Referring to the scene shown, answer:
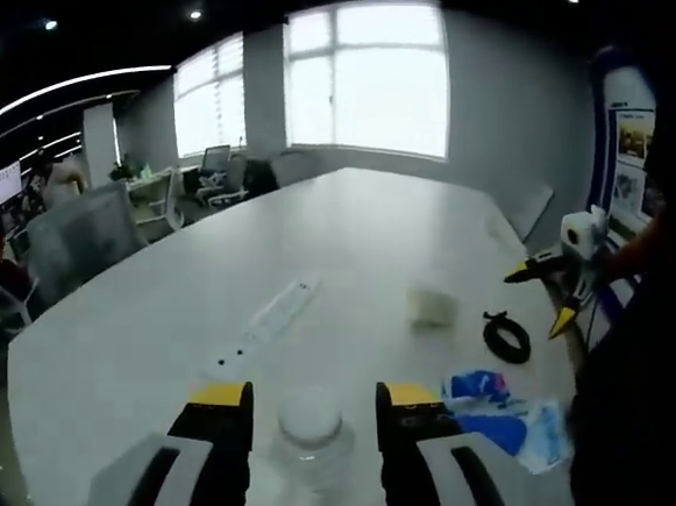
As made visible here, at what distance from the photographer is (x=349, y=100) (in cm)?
208.5

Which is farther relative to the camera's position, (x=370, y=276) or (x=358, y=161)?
(x=358, y=161)

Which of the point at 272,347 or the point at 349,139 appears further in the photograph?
the point at 349,139

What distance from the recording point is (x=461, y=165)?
1.855m

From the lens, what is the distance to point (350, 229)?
0.704 m

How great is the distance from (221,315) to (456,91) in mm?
2249

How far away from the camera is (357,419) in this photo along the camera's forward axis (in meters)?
0.252

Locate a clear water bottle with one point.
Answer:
(312, 430)

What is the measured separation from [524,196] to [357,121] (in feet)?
5.536

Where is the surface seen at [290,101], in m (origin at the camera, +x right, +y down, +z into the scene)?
(-0.502, -1.662, 2.309)

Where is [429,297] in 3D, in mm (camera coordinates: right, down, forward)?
(175, 82, 442)

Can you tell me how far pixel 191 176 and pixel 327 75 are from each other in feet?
5.953

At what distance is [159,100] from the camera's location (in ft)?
9.672

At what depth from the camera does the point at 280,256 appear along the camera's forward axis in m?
0.584

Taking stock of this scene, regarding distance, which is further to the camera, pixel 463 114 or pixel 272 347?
pixel 463 114

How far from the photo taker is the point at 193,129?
3.029 metres

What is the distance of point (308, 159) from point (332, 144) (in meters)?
0.293

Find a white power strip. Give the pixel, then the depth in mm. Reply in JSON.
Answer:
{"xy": [270, 319], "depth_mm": 405}

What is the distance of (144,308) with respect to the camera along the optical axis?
0.412 metres

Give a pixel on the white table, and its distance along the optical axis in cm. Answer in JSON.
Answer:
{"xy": [348, 241], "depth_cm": 64.4}
